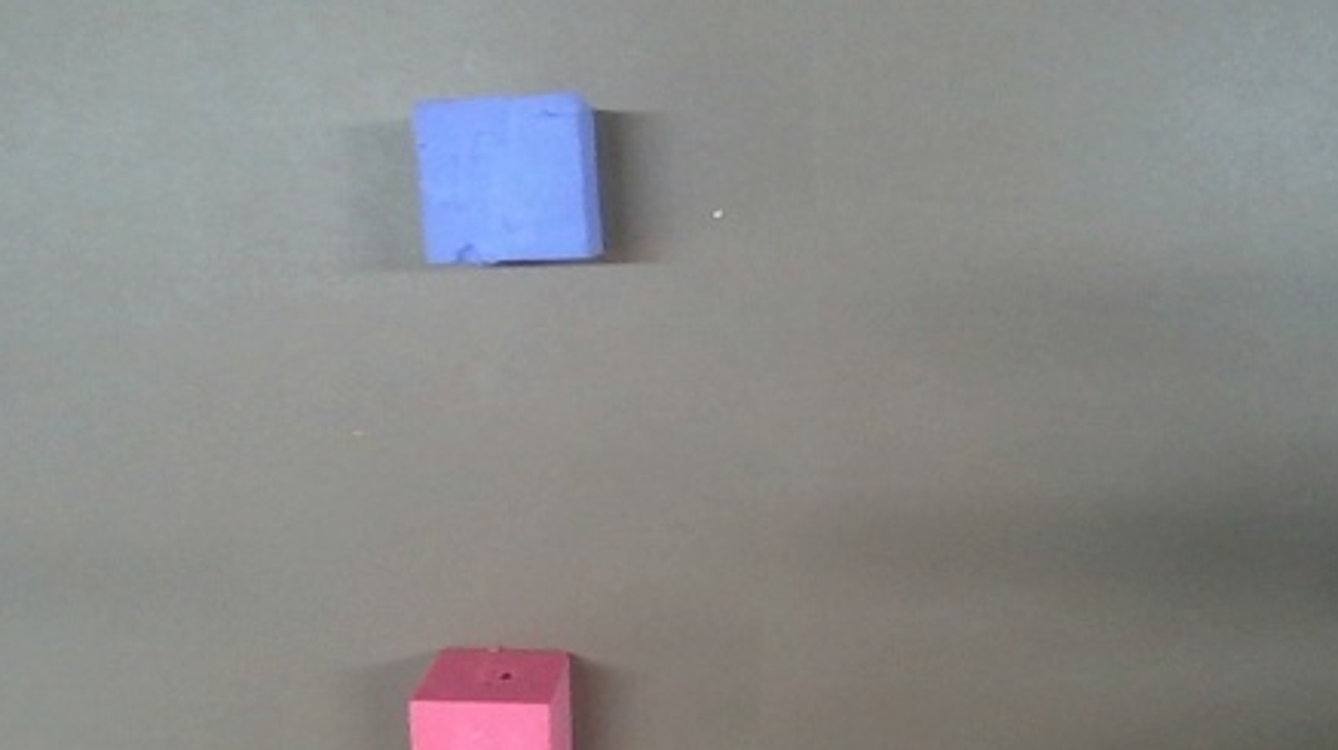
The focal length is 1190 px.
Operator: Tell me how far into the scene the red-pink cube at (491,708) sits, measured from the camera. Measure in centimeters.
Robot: 49.6 cm
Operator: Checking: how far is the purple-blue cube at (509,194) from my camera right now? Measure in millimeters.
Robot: 440 mm
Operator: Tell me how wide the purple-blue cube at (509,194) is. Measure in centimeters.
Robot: 6.5 cm
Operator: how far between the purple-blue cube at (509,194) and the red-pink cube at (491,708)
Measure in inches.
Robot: 8.2 in
